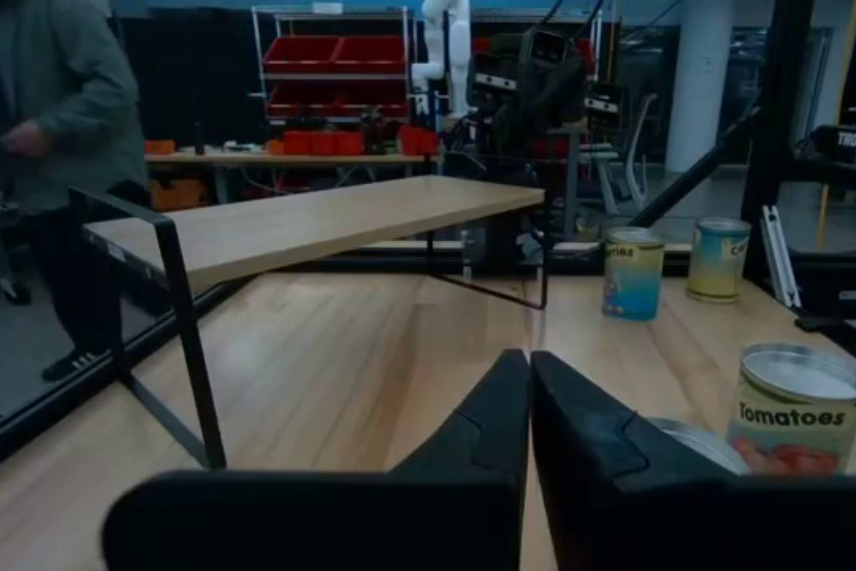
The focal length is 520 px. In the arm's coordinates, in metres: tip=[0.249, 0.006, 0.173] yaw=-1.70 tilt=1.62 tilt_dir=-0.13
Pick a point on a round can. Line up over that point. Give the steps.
Round can: pixel (801, 387)
Where the gripper would land: below the picture
Error right in the picture ~ 0.170 m
Error up in the picture ~ 0.165 m
Picture right, in the arm's axes = (cos(yaw), sin(yaw)) = (cos(-1.70), sin(-1.70)) = (-0.129, -0.992)
Picture up, in the arm's axes = (-sin(yaw), cos(yaw)) = (0.992, -0.129)
Move = error right * picture right + error up * picture up = 0.170 * (-0.129, -0.992) + 0.165 * (0.992, -0.129) = (0.142, -0.190) m
Target = tip + move = (0.249, 0.006) + (0.142, -0.190) = (0.391, -0.184) m
Length of the move = sqrt(0.142**2 + (-0.190)**2) = 0.237 m
Lined up to begin with (within 0.02 m)? 0.237 >= 0.02, so no
